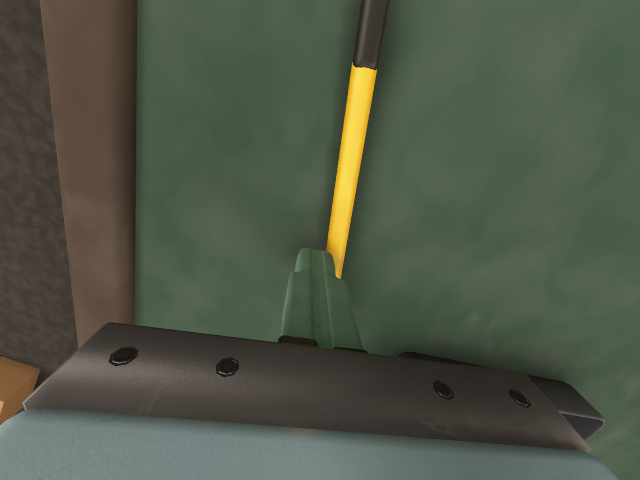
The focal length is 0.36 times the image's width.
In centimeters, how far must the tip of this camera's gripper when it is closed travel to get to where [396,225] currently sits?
5.7

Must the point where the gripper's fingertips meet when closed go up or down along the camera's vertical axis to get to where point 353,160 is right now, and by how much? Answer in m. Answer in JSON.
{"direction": "up", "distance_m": 0.055}

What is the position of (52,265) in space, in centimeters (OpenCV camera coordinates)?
(-116.3, 11.1, 108.4)

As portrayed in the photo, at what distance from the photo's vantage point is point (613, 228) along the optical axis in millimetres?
162

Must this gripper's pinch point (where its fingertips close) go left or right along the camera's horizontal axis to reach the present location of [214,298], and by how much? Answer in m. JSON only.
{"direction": "left", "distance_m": 0.069}

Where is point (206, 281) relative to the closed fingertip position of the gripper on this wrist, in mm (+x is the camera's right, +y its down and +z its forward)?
(-71, 13, 14)

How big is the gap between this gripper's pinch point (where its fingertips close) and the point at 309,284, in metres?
0.04

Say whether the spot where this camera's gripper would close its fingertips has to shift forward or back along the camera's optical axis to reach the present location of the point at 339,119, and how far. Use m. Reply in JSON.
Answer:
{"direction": "back", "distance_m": 0.022}

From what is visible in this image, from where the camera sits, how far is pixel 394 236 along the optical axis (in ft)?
0.52

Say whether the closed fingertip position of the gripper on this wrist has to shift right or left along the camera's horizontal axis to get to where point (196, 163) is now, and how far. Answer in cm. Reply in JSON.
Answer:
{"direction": "left", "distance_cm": 6.3}

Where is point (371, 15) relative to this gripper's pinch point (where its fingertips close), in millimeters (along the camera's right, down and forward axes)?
(26, -108, -48)

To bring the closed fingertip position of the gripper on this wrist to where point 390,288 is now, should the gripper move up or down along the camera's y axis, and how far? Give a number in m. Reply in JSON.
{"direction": "down", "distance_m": 0.019}

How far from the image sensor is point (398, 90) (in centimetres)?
12.5

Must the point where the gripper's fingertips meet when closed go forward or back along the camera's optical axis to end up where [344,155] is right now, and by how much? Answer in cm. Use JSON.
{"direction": "back", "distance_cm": 2.4}

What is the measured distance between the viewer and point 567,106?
0.13m

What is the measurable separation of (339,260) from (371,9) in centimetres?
11.9

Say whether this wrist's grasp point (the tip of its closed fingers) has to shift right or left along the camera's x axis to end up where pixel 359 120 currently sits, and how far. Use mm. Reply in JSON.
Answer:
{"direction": "right", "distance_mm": 23}

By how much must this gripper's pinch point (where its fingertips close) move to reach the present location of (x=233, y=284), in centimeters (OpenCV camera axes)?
(-5.4, 1.5, 1.6)
